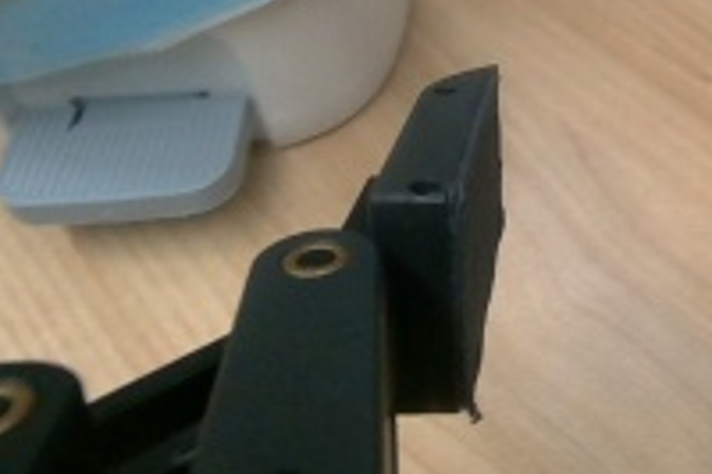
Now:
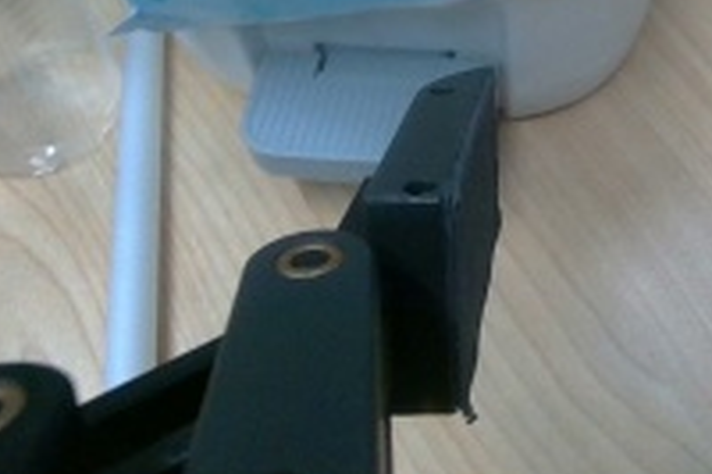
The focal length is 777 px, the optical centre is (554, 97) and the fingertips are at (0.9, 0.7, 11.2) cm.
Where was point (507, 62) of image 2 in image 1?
[255, 95]
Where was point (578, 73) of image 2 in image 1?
[330, 99]
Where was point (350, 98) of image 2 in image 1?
[111, 143]
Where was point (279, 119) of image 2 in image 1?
[32, 172]
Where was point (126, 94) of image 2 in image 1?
out of view
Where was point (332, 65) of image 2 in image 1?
[89, 116]
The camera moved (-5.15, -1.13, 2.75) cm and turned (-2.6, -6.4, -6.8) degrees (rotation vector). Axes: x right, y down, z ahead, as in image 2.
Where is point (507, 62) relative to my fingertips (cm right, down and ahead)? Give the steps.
Match in image 1: (255, 95)
Lens distortion: small
With the camera's turn undone = (255, 95) rotated by (2.6, 6.4, 6.8) degrees = (355, 31)
Shift in x = 355 − 507 = -152 px
Pixels from centre = 355 − 554 = -199 px
Depth = (focal length × move right − pixels from centre × move ahead) ÷ shift = (777 × (-5.15) − (-199) × 2.75) ÷ (-152) = (-4001.55 − (-547.25)) ÷ (-152) = -3454.3 ÷ (-152) = 22.7 cm
Right of the camera = (x − centre x) × depth ÷ focal length = (507 − 554) × 22.7 ÷ 777 = -1.4 cm
Down from the camera = (y − centre y) × depth ÷ focal length = (62 − 97) × 22.7 ÷ 777 = -1.0 cm
Offset = (right, down, depth) − fingertips = (-1.4, -1.0, 22.7) − (0.9, 0.7, 11.2) = (-2.3, -1.7, 11.5) cm
If I closed now, would that point be between the fingertips? no
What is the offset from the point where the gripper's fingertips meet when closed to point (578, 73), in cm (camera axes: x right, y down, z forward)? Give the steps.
Match in image 1: (330, 99)
Lens distortion: small
With the camera's turn undone = (330, 99) rotated by (2.6, 6.4, 6.8) degrees = (424, 43)
Shift in x = 424 − 578 = -154 px
Pixels from centre = 424 − 554 = -130 px
Depth = (focal length × move right − pixels from centre × move ahead) ÷ shift = (777 × (-5.15) − (-130) × 2.75) ÷ (-154) = (-4001.55 − (-357.5)) ÷ (-154) = -3644.05 ÷ (-154) = 23.7 cm
Right of the camera = (x − centre x) × depth ÷ focal length = (578 − 554) × 23.7 ÷ 777 = 0.7 cm
Down from the camera = (y − centre y) × depth ÷ focal length = (73 − 97) × 23.7 ÷ 777 = -0.7 cm
Offset = (right, down, depth) − fingertips = (0.7, -0.7, 23.7) − (0.9, 0.7, 11.2) = (-0.2, -1.4, 12.5) cm
If I closed now, would that point be between the fingertips? no
